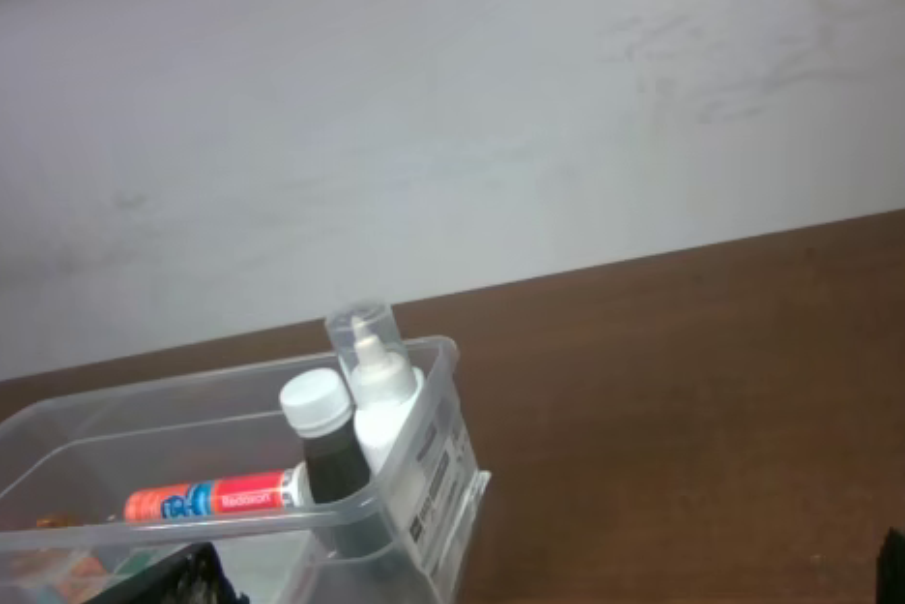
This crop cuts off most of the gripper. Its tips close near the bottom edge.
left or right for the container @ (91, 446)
left
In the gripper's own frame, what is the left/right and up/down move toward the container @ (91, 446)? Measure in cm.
30 centimetres left and 17 centimetres down
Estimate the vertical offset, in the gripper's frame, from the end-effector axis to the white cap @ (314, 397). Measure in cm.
7 centimetres down
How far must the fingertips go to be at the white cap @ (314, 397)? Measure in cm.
21 centimetres
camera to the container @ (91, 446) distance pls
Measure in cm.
43 centimetres
